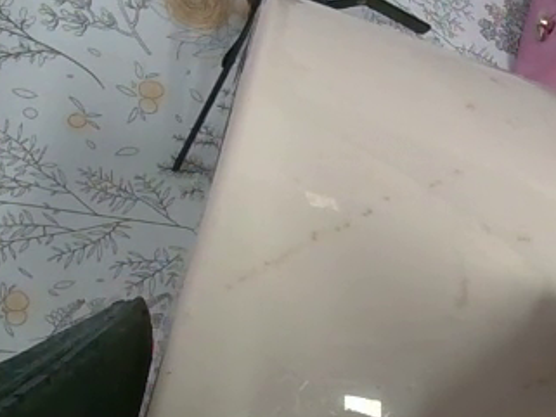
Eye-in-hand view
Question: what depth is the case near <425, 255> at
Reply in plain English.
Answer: The estimated depth of the case near <425, 255> from the camera is 13.6 cm.

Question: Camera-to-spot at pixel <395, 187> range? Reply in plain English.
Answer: Measured from the camera, the spot at pixel <395, 187> is 14.0 cm away.

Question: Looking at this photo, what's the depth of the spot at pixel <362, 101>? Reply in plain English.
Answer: Relative to the camera, the spot at pixel <362, 101> sits at a depth of 14.9 cm.

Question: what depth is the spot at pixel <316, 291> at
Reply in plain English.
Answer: Seen from the camera, the spot at pixel <316, 291> lies at a depth of 13.0 cm.

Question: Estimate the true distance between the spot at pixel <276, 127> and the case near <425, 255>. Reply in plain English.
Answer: The vector from the spot at pixel <276, 127> to the case near <425, 255> has a length of 3.7 cm.

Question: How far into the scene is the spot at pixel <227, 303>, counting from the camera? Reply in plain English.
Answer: The estimated depth of the spot at pixel <227, 303> from the camera is 12.6 cm.

